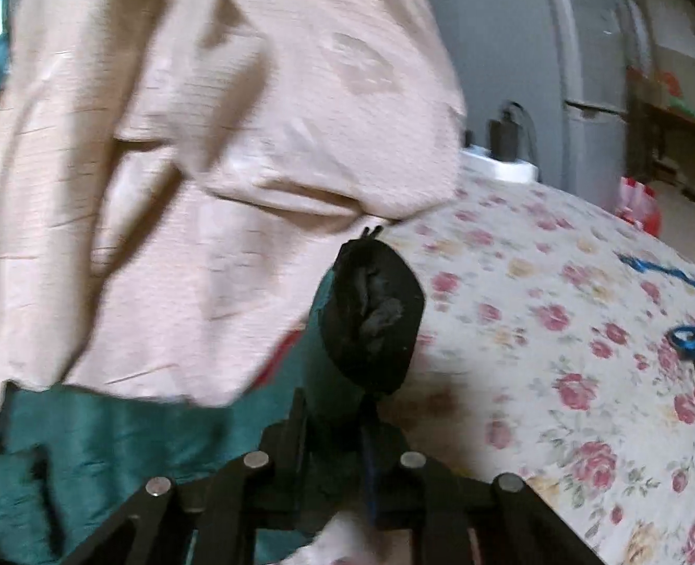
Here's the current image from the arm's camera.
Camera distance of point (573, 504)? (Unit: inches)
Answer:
4.3in
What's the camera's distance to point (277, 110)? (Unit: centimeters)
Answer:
34.3cm
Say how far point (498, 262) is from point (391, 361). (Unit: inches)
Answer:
9.1in
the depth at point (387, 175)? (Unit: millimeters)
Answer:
353mm
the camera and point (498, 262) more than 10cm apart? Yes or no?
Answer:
Yes
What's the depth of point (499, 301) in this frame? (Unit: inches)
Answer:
9.5in
